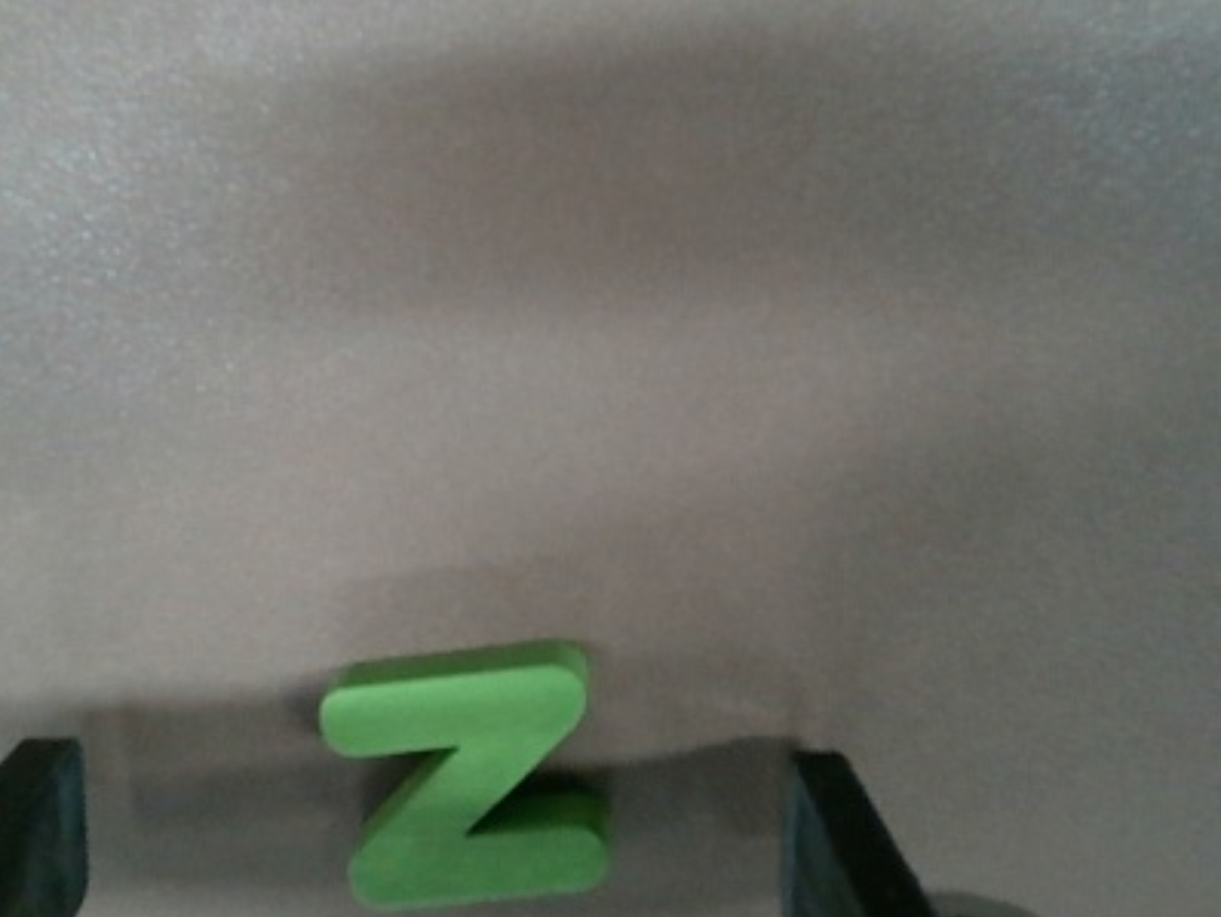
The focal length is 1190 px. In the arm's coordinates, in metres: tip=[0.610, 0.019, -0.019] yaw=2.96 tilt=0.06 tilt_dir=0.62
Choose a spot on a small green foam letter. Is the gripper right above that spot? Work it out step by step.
Small green foam letter: pixel (455, 841)
Spot straight below the gripper: (434, 806)
Offset right in the picture ≈ 0.005 m
Offset up in the picture ≈ 0.007 m (measured parallel to the ground, though from here the point appears below the landing spot)
Picture right, in the arm's axes = (cos(yaw), sin(yaw)) = (cos(2.96), sin(2.96)) = (-0.984, 0.181)
Picture up, in the arm's axes = (-sin(yaw), cos(yaw)) = (-0.181, -0.984)
Move = offset right * picture right + offset up * picture up = 0.005 * (-0.984, 0.181) + 0.007 * (-0.181, -0.984) = (-0.006, -0.006) m
Goal = tip + move = (0.610, 0.019) + (-0.006, -0.006) = (0.604, 0.013) m
Distance to move = sqrt((-0.006)^2 + (-0.006)^2) = 0.008 m
Lined up (within 0.02 m)? 0.008 < 0.02, so yes
